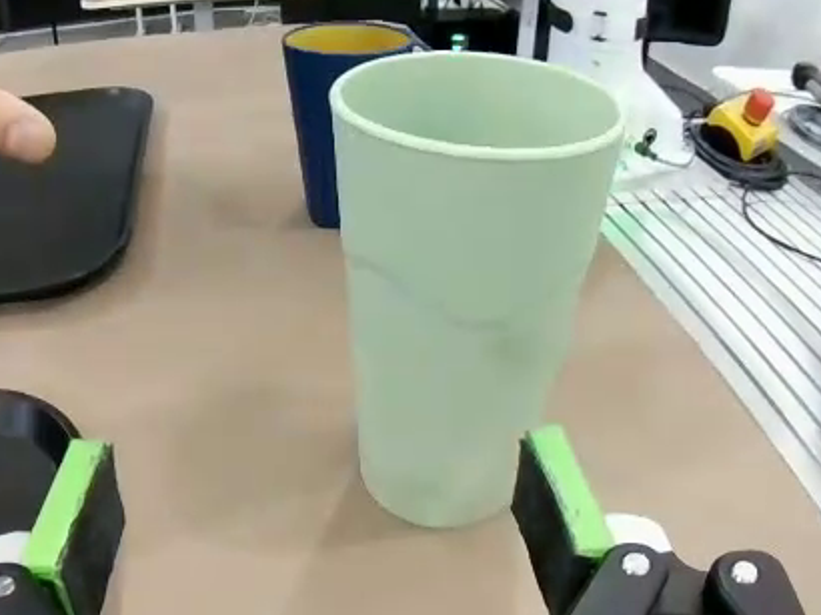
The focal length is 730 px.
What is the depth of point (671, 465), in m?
0.283
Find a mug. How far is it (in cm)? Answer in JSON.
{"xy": [313, 139], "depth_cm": 42.9}
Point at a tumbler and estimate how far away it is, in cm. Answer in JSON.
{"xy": [471, 303], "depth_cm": 19.8}
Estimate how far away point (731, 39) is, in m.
2.890
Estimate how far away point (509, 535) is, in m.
0.260
